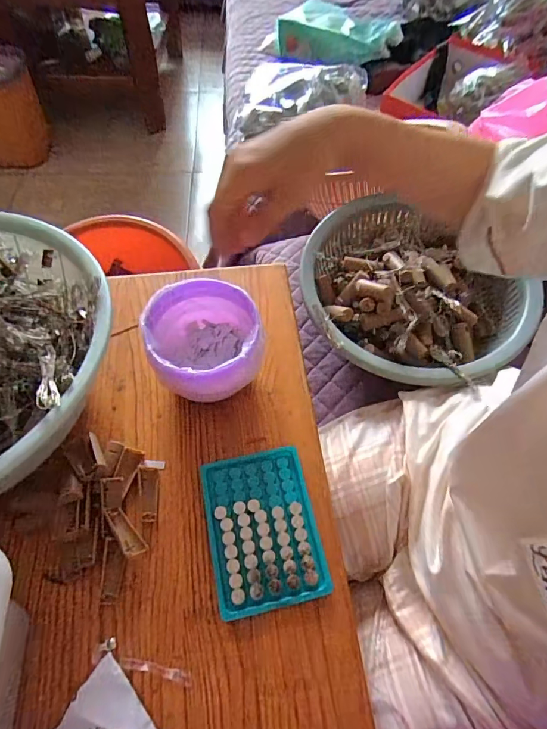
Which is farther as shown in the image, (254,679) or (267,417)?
(267,417)

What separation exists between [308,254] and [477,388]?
252 mm

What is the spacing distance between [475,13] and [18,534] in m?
1.245

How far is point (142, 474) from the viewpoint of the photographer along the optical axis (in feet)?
1.302

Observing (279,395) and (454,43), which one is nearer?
(279,395)

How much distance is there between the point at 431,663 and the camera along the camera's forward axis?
0.357m

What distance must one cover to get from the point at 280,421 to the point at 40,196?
1.491 m

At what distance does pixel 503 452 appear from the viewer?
314 mm

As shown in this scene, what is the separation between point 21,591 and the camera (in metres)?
0.345

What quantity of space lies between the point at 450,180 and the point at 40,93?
1.622 m

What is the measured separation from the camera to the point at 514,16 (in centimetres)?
75.0

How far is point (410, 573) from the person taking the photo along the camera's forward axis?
40.3 centimetres

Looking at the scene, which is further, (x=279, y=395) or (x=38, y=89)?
(x=38, y=89)

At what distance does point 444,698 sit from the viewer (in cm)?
35.2

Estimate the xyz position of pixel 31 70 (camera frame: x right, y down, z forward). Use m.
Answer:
(-0.804, -0.976, 1.383)

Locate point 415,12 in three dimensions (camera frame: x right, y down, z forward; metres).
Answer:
(0.365, -0.909, 1.076)

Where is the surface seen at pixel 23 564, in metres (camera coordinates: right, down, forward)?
(-0.212, 0.170, 0.354)

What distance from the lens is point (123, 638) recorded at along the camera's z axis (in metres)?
0.332

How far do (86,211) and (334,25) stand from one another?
1.028 m

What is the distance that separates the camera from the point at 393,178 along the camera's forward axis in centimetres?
36.4

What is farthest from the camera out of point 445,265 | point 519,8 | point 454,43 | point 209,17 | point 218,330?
point 209,17

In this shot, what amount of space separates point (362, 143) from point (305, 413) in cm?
25.1

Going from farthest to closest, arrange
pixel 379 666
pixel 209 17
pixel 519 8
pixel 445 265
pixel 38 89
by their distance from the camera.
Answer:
pixel 209 17
pixel 38 89
pixel 519 8
pixel 445 265
pixel 379 666
